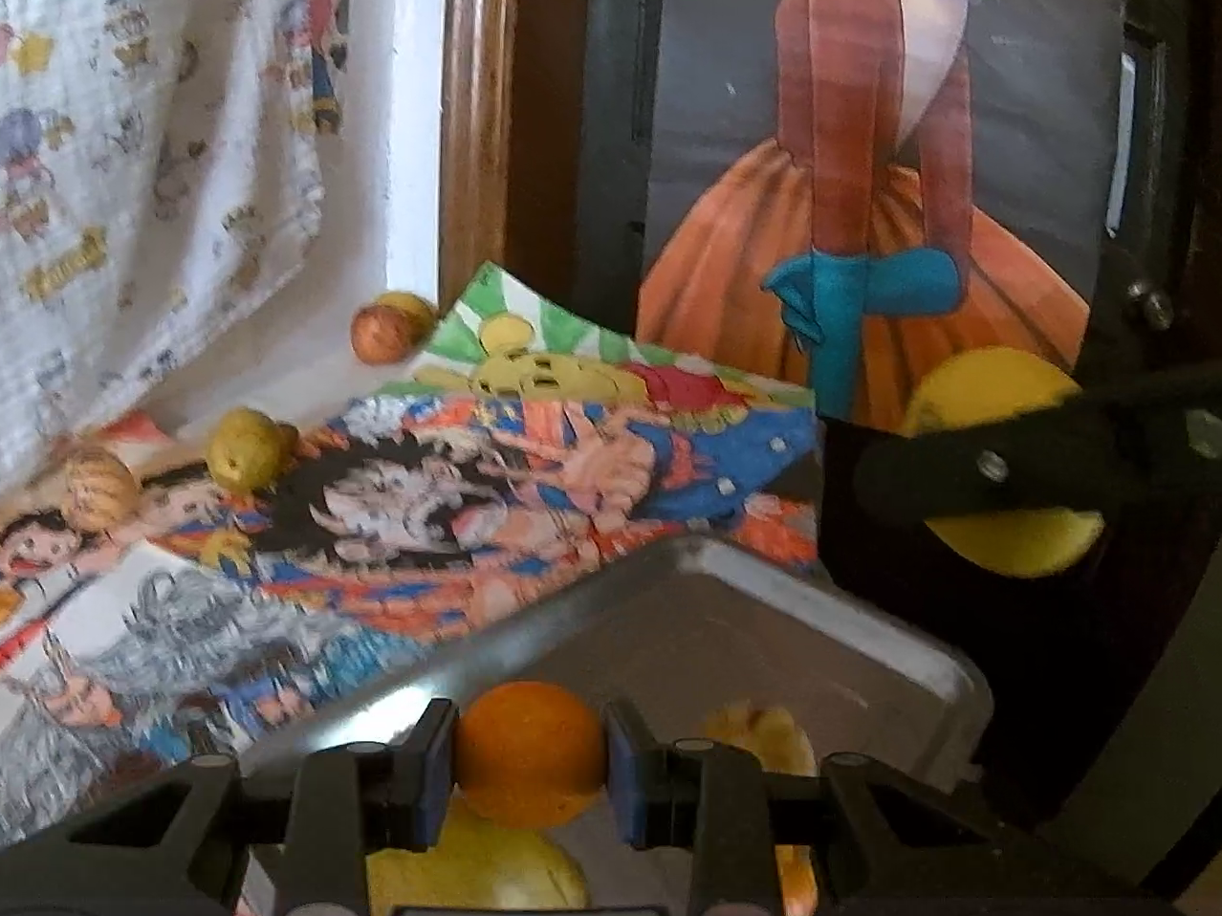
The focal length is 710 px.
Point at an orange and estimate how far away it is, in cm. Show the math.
Pixel: (531, 754)
Edge pixels: (530, 682), (530, 829)
Size in pixels = 829 - 682 = 147 px
Physical size ≈ 3.0 cm
Depth = focal length · physical size / size in pixels = 710 · 3.0 / 147 = 14.5 cm
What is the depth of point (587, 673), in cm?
32.0
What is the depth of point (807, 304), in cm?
81.6
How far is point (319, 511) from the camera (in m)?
0.44
